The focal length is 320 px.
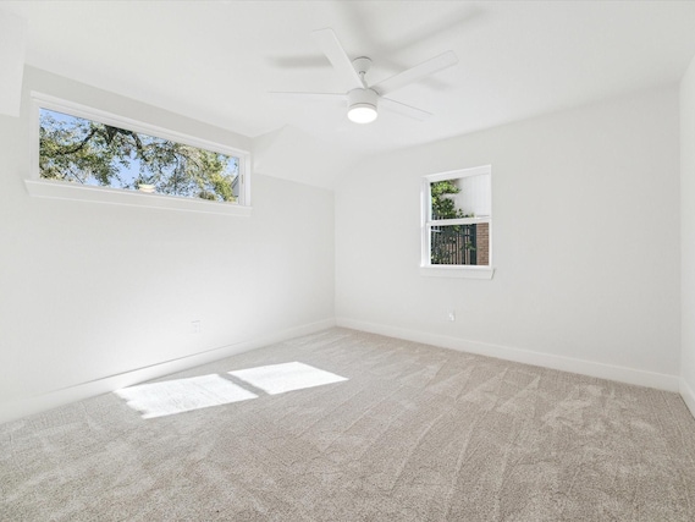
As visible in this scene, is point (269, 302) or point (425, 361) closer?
point (425, 361)

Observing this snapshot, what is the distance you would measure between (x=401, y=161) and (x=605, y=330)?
113 inches

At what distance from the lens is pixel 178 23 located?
1962 mm

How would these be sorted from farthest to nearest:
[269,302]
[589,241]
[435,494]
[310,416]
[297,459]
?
[269,302] → [589,241] → [310,416] → [297,459] → [435,494]

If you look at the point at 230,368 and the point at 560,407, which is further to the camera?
the point at 230,368

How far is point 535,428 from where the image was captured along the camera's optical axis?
2.07 metres

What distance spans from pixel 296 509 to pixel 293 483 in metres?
0.17

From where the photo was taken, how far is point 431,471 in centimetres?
168

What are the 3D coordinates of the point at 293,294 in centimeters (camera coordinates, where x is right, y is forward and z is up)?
(-72, 435, -45)

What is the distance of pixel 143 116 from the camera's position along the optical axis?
2986 mm

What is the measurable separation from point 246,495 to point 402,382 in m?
1.63

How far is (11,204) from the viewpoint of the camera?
2.32m

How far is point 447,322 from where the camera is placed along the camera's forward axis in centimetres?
385

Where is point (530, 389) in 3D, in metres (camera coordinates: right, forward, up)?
(1.53, 2.65, -1.07)

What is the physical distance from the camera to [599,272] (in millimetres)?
2876

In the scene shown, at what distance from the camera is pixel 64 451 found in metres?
1.91

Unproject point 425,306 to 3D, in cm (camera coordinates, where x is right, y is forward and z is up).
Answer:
(99, 403, -57)

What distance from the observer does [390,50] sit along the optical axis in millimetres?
2170

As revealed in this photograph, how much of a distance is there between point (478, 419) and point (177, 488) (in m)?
1.83

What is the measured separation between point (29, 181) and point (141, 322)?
1348 millimetres

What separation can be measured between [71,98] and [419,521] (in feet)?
12.1

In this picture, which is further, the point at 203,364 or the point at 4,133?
the point at 203,364

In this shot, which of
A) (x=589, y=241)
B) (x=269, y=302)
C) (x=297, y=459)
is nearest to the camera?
(x=297, y=459)
